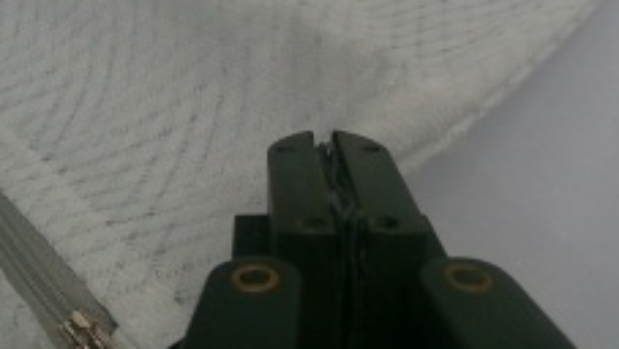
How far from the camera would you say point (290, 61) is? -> approx. 0.167 meters
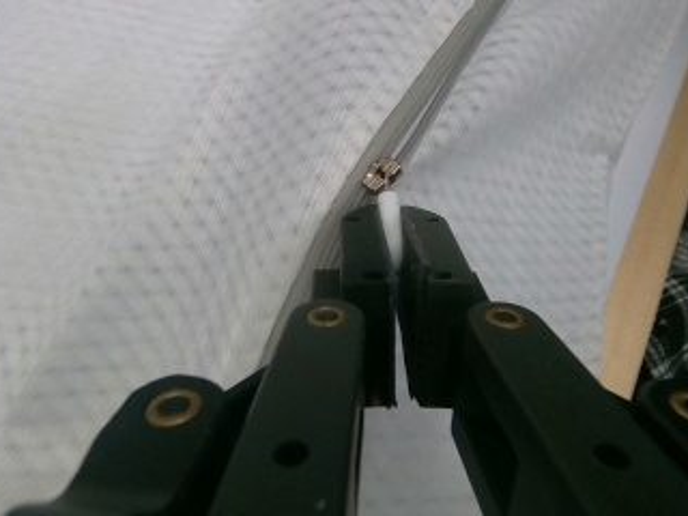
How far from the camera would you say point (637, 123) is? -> approx. 0.213 meters
